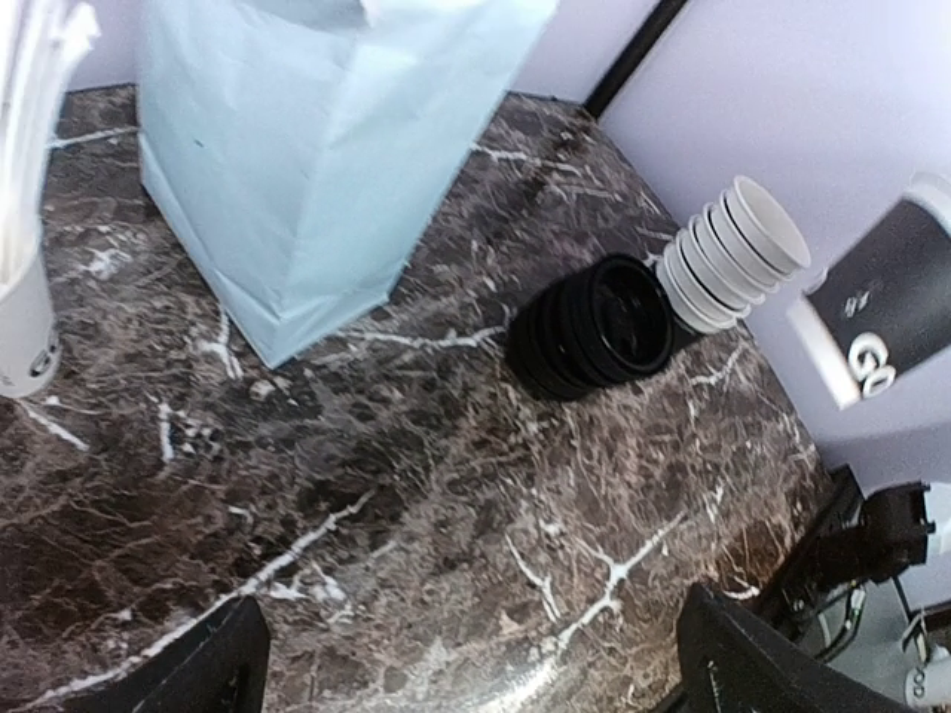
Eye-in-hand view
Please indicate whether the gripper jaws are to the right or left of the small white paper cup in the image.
Right.
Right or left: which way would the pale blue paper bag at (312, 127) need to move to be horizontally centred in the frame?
Right.
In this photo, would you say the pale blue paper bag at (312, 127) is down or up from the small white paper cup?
Up.
